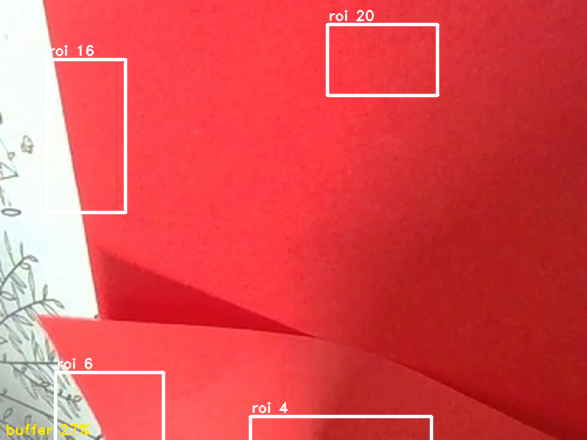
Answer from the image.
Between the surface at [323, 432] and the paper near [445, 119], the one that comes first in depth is the paper near [445, 119].
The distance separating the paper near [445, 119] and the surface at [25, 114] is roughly 0.082 m.
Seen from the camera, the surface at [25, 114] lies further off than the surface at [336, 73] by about 0.047 m.
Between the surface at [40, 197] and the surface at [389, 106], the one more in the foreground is the surface at [389, 106].
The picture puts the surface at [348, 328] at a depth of 0.077 m.
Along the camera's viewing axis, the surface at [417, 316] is 0.070 m out.
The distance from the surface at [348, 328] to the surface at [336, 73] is 0.029 m.
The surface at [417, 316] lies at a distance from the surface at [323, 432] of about 0.024 m.
